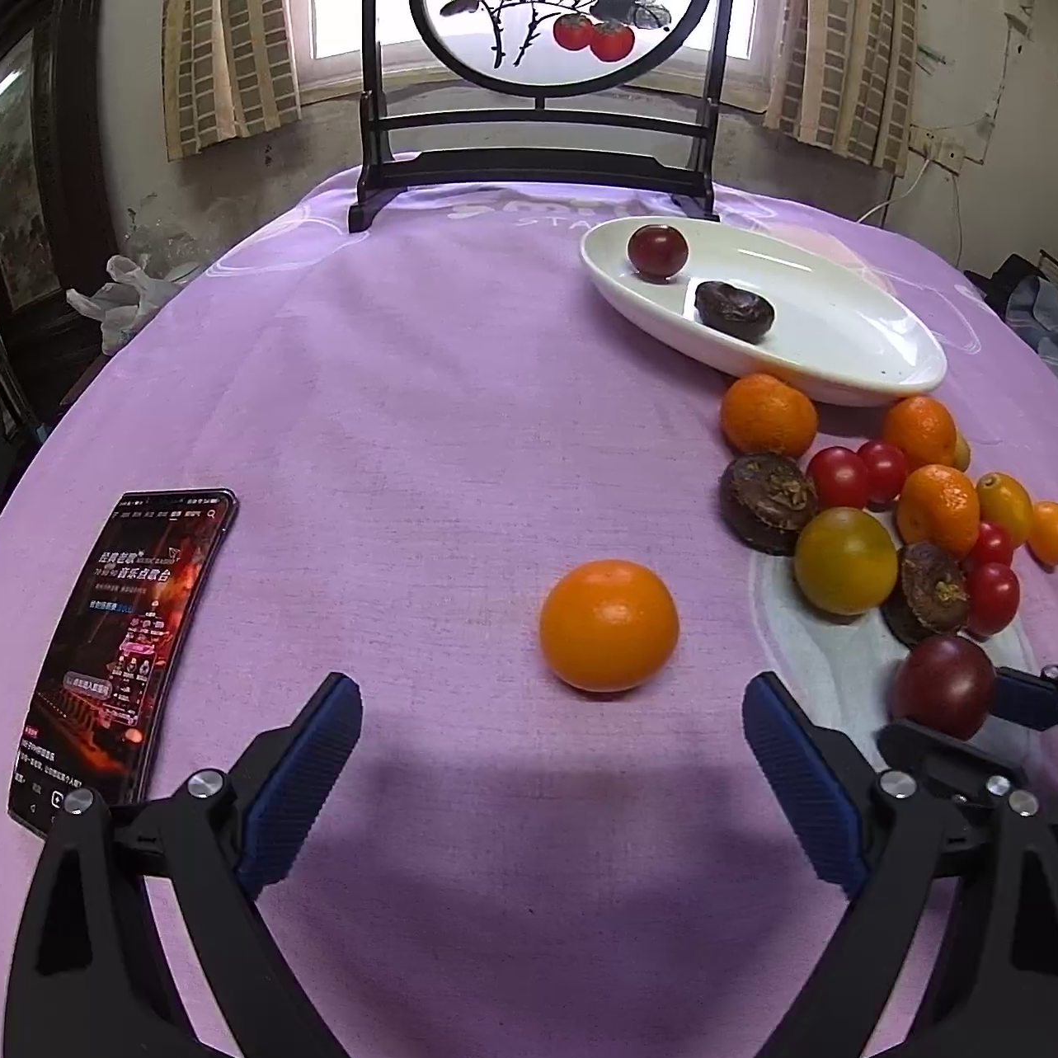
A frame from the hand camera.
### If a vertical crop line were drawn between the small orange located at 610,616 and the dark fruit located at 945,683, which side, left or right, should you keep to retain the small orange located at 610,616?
left

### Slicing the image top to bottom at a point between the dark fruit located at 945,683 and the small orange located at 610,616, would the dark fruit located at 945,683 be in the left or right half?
right

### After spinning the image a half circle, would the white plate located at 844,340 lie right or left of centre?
left

